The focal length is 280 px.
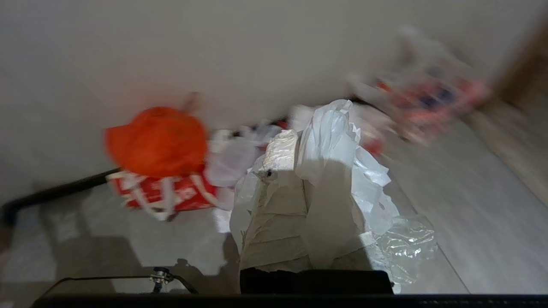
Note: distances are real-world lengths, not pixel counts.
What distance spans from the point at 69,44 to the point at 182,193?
42.3 cm

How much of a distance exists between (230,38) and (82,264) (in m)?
0.763

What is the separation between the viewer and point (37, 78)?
0.610m

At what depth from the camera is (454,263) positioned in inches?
29.34

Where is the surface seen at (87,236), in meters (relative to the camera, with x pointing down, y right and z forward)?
(0.247, -0.573, 0.846)

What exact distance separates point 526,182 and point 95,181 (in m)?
1.399

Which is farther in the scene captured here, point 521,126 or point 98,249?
point 521,126

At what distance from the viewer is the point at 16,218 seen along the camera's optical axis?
89.1 cm

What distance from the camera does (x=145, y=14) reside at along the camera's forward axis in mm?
577

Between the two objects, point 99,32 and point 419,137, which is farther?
point 419,137

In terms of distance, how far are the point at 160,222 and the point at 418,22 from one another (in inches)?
39.38

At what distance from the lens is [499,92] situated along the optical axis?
106.7cm

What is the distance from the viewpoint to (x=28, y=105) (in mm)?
654

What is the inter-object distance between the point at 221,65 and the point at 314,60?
27.9 cm

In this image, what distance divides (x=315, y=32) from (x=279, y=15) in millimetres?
122

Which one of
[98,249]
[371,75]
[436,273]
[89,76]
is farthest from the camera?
[371,75]

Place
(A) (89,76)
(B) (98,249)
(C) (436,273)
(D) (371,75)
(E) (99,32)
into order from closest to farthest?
(E) (99,32) → (A) (89,76) → (C) (436,273) → (B) (98,249) → (D) (371,75)

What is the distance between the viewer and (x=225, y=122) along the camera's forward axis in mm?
915

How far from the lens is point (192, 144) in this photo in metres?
0.705

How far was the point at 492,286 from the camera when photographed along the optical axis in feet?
2.310

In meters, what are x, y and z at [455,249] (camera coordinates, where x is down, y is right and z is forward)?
(0.258, 0.502, 0.764)

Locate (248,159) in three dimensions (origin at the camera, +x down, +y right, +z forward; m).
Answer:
(0.011, -0.080, 0.848)

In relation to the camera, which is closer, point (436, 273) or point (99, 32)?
point (99, 32)
